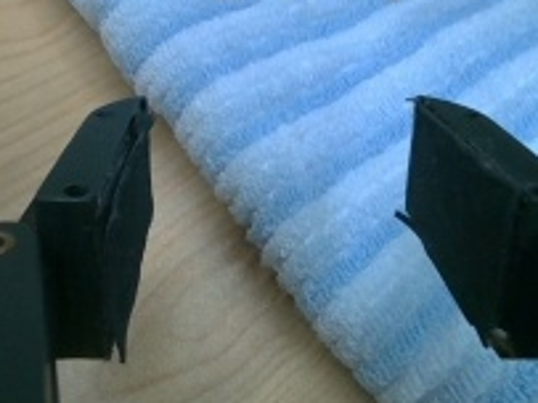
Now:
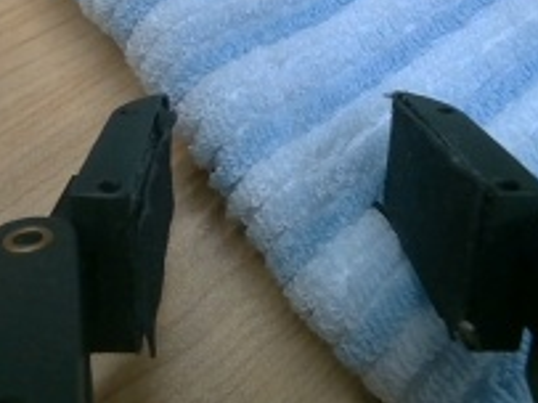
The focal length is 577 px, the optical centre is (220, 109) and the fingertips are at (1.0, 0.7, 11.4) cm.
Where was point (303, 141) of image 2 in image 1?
[320, 201]
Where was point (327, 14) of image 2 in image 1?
[337, 95]
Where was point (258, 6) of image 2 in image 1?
[282, 90]
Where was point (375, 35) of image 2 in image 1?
[377, 112]
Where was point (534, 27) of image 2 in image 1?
[511, 104]
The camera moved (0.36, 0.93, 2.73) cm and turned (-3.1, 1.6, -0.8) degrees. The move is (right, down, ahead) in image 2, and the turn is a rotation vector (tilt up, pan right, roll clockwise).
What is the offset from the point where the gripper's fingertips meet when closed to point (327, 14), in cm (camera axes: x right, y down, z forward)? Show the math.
Match in image 1: (337, 95)
Lens distortion: small
With the camera's turn undone = (337, 95) rotated by (3.1, -1.6, 0.8) degrees = (321, 65)
Parallax in y = 65 - 14 = 51 px
Pixels from centre = 65 - 109 = -44 px
Depth = (focal length * move down - pixels from centre * move ahead) / parallax = (577 * 0.93 - (-44) * 2.73) / 51 = (536.61 - (-120.12)) / 51 = 656.73 / 51 = 12.9 cm
Right of the camera = (x - centre x) * depth / focal length = (327 - 220) * 12.9 / 577 = 2.4 cm
Down from the camera = (y - centre y) * depth / focal length = (14 - 109) * 12.9 / 577 = -2.1 cm
Offset = (right, down, depth) - fingertips = (2.4, -2.1, 12.9) - (1.0, 0.7, 11.4) = (1.4, -2.8, 1.5) cm
If I closed now, would that point be between the fingertips? no
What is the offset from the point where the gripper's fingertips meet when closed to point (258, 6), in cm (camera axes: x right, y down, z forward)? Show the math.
Match in image 1: (282, 90)
Lens distortion: small
With the camera's turn undone = (282, 90) rotated by (3.1, -1.6, 0.8) degrees = (266, 60)
Parallax in y = 60 - 6 = 54 px
Pixels from centre = 60 - 109 = -49 px
Depth = (focal length * move down - pixels from centre * move ahead) / parallax = (577 * 0.93 - (-49) * 2.73) / 54 = (536.61 - (-133.77)) / 54 = 670.38 / 54 = 12.4 cm
Right of the camera = (x - centre x) * depth / focal length = (258 - 220) * 12.4 / 577 = 0.8 cm
Down from the camera = (y - centre y) * depth / focal length = (6 - 109) * 12.4 / 577 = -2.2 cm
Offset = (right, down, depth) - fingertips = (0.8, -2.2, 12.4) - (1.0, 0.7, 11.4) = (-0.2, -2.9, 1.0) cm
If I closed now, would that point be between the fingertips? no
